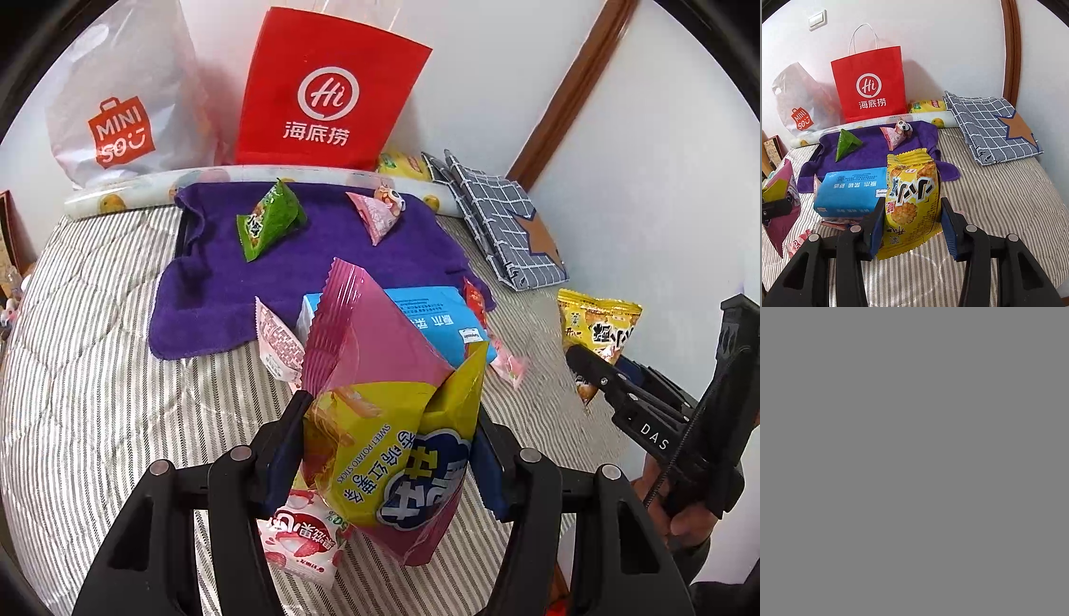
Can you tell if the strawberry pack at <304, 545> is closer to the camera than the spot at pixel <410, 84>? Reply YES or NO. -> YES
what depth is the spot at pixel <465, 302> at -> around 28.0cm
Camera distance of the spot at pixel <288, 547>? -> around 13.6cm
